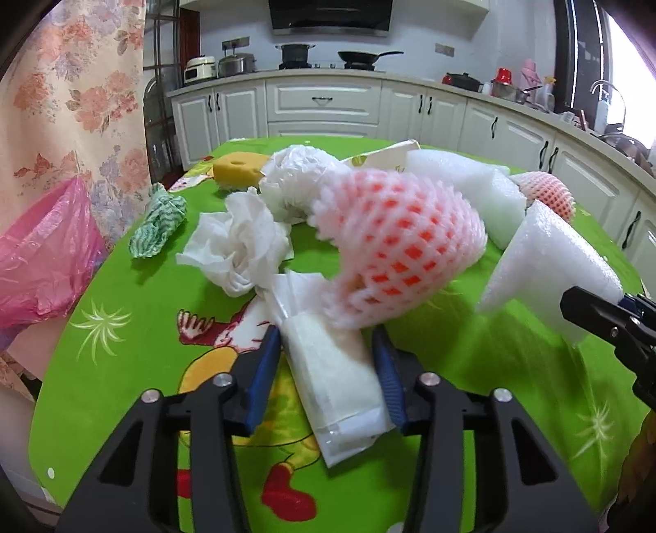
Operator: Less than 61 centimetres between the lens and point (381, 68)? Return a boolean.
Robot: False
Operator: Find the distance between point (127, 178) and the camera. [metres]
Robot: About 0.45 metres
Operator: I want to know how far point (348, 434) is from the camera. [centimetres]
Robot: About 8 centimetres
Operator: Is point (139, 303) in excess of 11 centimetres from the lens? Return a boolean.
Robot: True
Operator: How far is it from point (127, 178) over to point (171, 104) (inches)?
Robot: About 64 inches
